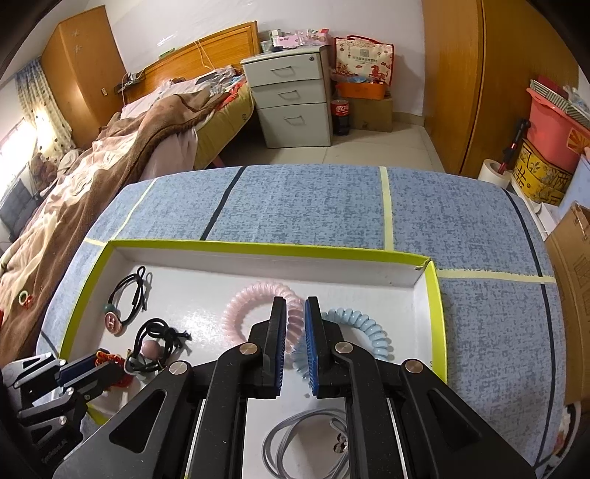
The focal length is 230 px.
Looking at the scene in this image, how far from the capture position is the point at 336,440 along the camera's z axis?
0.09 m

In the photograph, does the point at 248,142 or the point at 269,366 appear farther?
the point at 248,142

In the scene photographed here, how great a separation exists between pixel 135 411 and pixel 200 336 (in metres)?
0.10

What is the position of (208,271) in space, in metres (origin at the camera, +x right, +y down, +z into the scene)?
(-0.065, 0.018, 0.165)

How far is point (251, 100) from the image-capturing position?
989 millimetres

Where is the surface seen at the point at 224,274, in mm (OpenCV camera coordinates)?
(-51, 20, 162)

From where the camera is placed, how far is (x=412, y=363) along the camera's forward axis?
2.53 inches

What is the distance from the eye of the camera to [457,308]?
0.382 feet

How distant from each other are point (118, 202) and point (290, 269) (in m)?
0.32

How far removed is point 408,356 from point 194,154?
0.83 metres

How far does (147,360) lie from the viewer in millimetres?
120

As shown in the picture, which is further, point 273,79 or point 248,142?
point 248,142

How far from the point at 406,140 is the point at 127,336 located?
1.47 m

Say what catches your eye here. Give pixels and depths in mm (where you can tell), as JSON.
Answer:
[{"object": "pink coil tie", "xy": [250, 299]}, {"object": "bed", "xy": [110, 155], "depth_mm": 712}, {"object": "drawer cabinet", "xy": [291, 96], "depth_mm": 952}, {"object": "blue coil tie", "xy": [359, 325]}]

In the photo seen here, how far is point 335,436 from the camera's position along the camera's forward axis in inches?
3.46

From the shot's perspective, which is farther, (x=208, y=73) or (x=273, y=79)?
(x=208, y=73)

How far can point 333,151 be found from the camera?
1.13 m

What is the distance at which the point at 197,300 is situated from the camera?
15.3 cm
